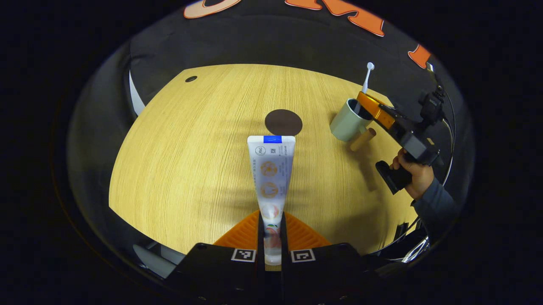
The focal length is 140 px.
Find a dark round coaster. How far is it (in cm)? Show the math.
Position in the image: (283, 122)
Endpoints: (264, 122), (302, 122)
Size in the image = 302 - 264 = 38 px
Real size ≈ 9.5 cm
Distance = focal length * real size / size in the image = 140 * 9.5 / 38 = 35.0 cm
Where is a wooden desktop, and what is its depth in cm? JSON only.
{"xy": [191, 161], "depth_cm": 26.5}
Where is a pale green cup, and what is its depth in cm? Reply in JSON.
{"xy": [348, 121], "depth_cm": 25.9}
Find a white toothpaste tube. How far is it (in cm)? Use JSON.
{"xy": [271, 169], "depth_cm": 10.3}
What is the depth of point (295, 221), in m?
0.122
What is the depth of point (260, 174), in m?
0.104
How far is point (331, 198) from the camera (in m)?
0.245
